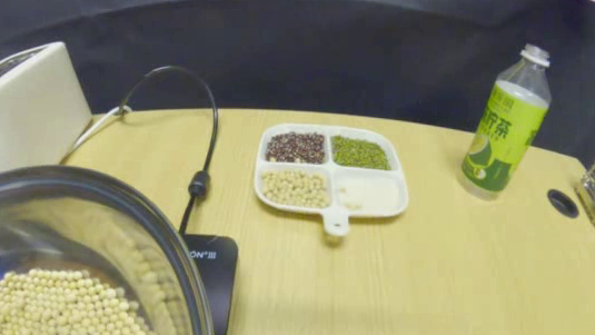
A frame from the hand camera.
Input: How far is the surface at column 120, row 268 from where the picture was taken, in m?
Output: 0.184 metres.
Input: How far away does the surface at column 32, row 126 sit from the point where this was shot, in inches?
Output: 13.0 inches.
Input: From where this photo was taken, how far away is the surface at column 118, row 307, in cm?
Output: 17.8 centimetres.
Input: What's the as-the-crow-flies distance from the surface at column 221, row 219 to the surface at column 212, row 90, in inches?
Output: 13.4 inches.
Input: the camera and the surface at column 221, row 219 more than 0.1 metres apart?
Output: Yes.
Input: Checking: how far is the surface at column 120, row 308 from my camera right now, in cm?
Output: 17.7 centimetres.
